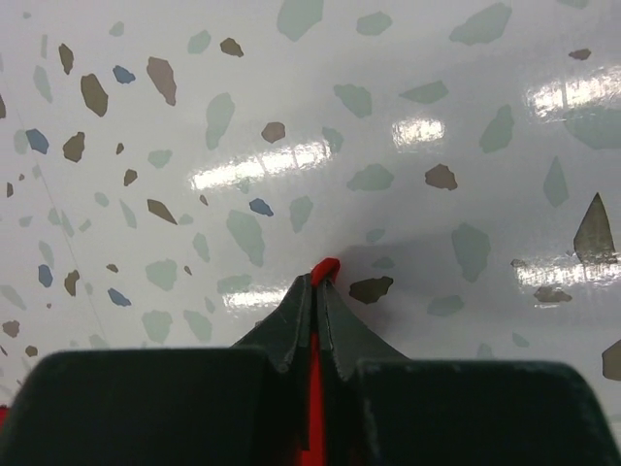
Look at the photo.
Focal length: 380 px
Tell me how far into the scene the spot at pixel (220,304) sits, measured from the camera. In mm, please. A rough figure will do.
I'd say 185 millimeters.

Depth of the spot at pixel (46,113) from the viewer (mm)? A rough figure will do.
The depth is 187 millimeters.

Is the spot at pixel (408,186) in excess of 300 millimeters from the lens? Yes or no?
no

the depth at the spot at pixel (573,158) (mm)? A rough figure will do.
About 118 millimeters.

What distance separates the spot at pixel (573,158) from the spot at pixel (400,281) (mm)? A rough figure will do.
My estimate is 71 millimeters.

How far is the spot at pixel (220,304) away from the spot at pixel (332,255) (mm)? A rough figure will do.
65 millimeters

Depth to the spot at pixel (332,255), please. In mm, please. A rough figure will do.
It's 157 millimeters away.

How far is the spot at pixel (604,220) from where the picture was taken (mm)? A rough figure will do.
120 millimeters, roughly.

